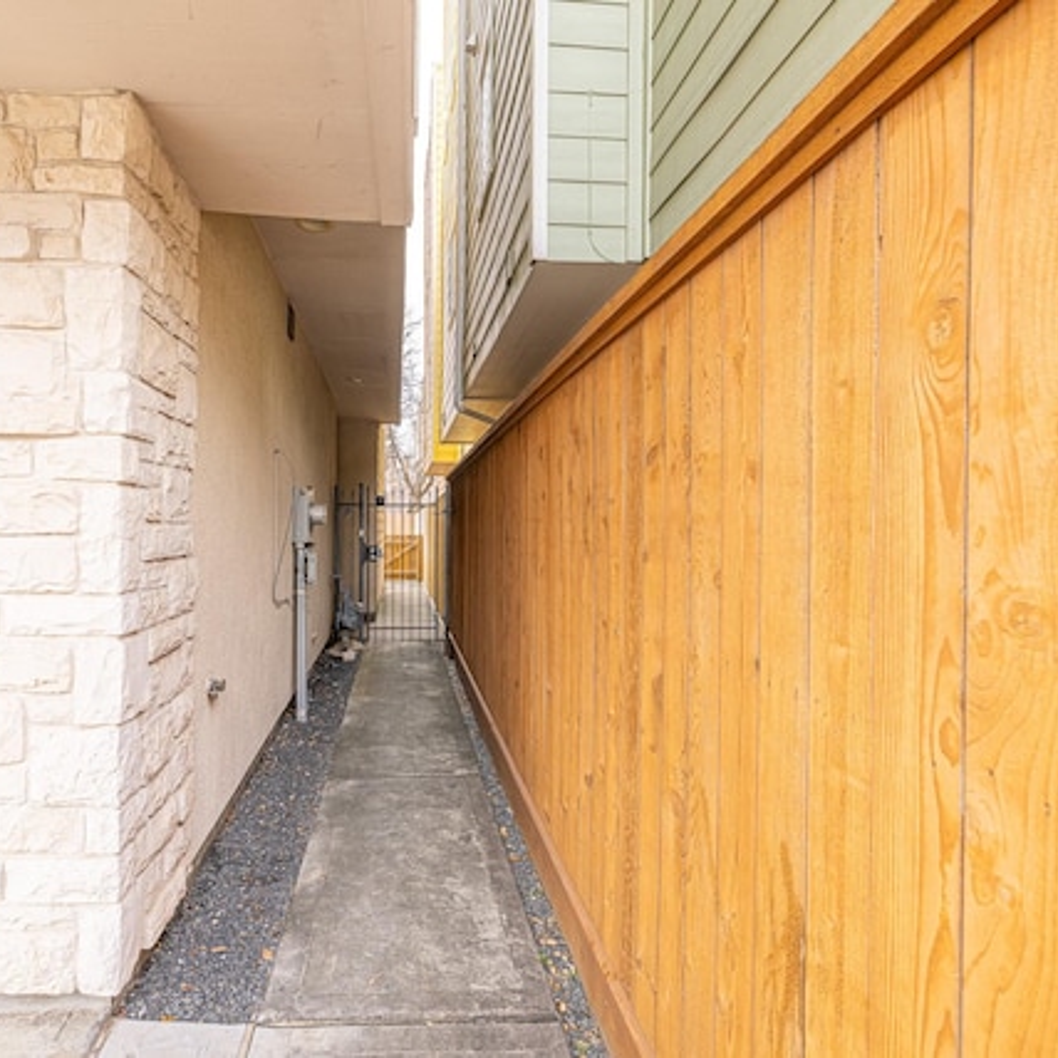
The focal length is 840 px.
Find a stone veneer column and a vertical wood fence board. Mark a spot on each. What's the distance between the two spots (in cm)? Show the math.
Stone veneer column: at (35, 541), depth ≈ 230.6 cm
Vertical wood fence board: at (650, 665), depth ≈ 193.5 cm
Difference across the image ≈ 161.2 cm
Depth difference = 230.6 - 193.5 = 37.1 cm
Straight-line distance = √(difference across the image² + depth difference²) = √(161.2² + 37.1²) = 165.4 cm
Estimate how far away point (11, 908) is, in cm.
228.8
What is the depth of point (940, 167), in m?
1.149
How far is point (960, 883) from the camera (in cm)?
110.8
